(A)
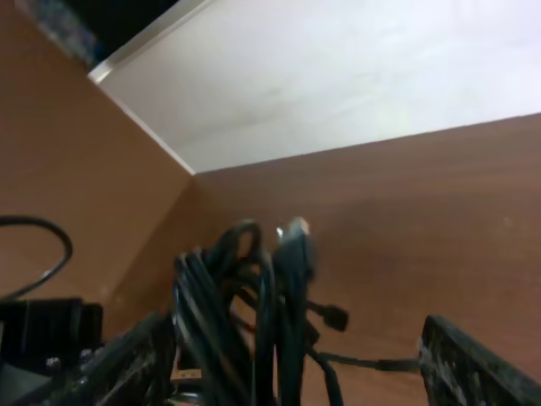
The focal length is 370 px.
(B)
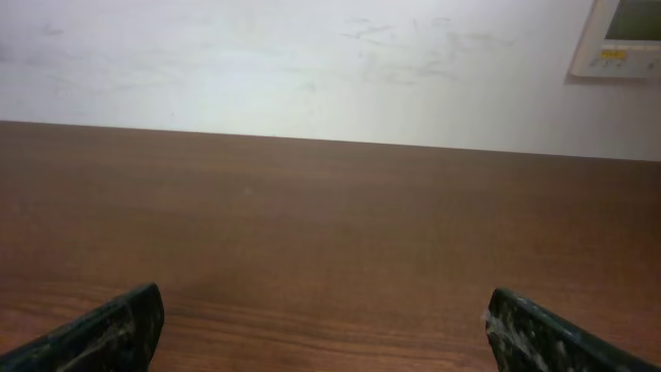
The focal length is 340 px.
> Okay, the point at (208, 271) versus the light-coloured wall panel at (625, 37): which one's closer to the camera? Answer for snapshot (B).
the point at (208, 271)
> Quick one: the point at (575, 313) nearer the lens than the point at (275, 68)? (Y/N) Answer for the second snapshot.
Y
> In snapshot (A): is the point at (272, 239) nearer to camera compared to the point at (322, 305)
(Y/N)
N
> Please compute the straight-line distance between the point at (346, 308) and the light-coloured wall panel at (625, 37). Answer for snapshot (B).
56.6cm
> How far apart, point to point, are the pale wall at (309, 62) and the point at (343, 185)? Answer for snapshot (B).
22.5cm
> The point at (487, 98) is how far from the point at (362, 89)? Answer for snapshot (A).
20.0cm
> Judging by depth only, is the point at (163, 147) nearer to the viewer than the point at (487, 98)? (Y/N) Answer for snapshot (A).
N
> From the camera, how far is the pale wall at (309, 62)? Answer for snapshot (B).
56.2cm
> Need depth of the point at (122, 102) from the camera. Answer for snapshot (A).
101.7cm
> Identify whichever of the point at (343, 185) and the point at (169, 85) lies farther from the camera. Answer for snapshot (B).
the point at (169, 85)
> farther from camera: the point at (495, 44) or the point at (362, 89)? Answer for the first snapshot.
the point at (362, 89)
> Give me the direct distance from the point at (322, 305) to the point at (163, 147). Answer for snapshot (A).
75.9cm
